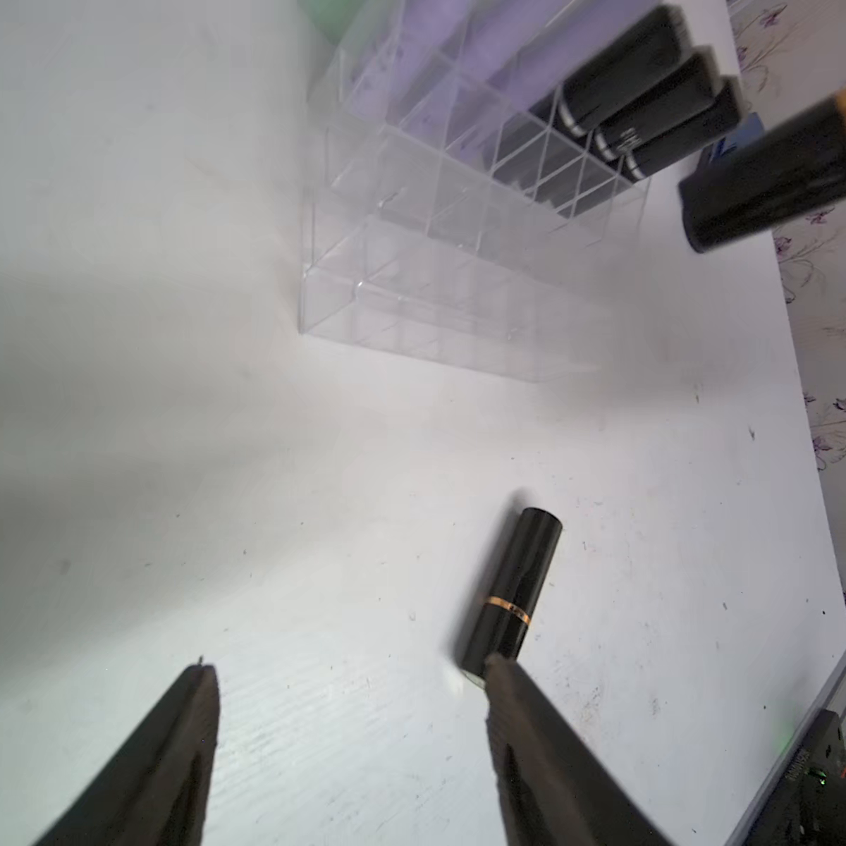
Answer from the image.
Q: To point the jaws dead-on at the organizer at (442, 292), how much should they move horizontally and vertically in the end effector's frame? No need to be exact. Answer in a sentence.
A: It's 4 centimetres to the right and 4 centimetres up.
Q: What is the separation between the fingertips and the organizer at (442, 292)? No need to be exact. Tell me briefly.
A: 17 centimetres from the fingertips.
